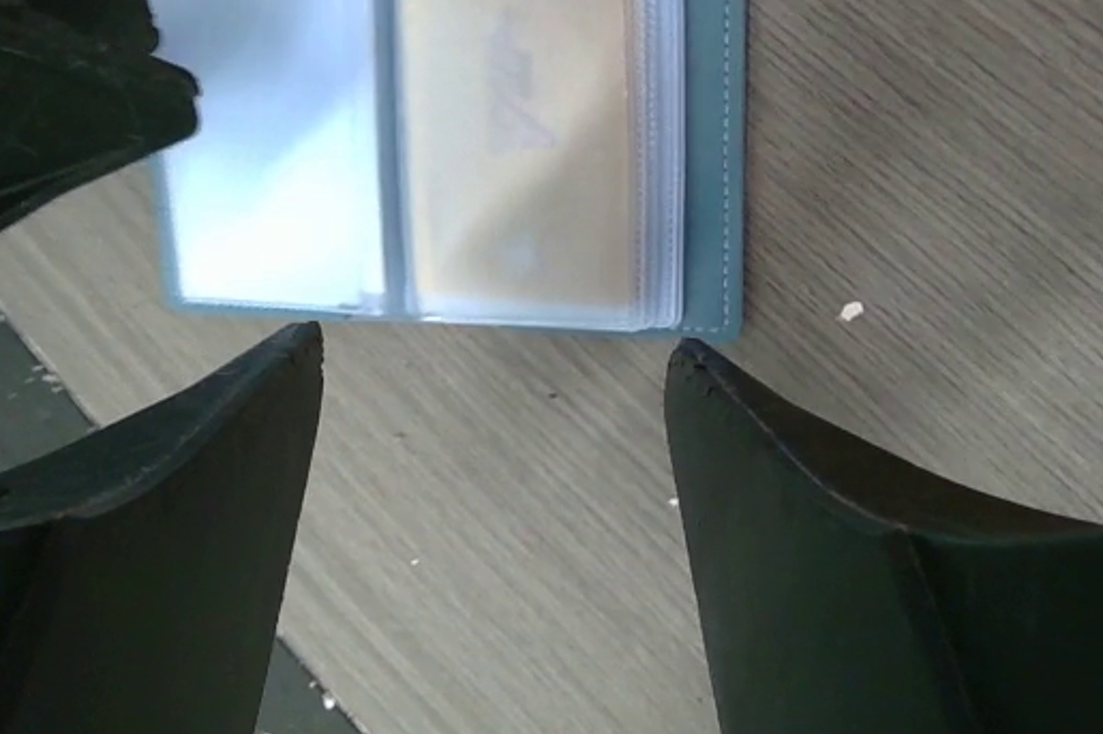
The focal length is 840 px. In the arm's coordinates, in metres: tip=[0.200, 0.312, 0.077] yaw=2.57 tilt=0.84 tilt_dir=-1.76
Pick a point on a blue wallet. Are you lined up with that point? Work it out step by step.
Blue wallet: pixel (474, 101)
Where the gripper would land if lowered straight down: (568, 311)
Gap right in the picture ≈ -0.023 m
Gap up in the picture ≈ 0.047 m
Picture right, in the arm's axes = (cos(yaw), sin(yaw)) = (cos(2.57), sin(2.57)) = (-0.841, 0.541)
Picture up, in the arm's axes = (-sin(yaw), cos(yaw)) = (-0.541, -0.841)
Move = gap right × picture right + gap up × picture up = -0.023 × (-0.841, 0.541) + 0.047 × (-0.541, -0.841) = (-0.006, -0.052) m
Goal = tip + move = (0.200, 0.312) + (-0.006, -0.052) = (0.194, 0.260) m
Length of the move = √((-0.006)² + (-0.052)²) = 0.052 m
Lined up (within 0.02 m)? 0.052 ≥ 0.02, so no
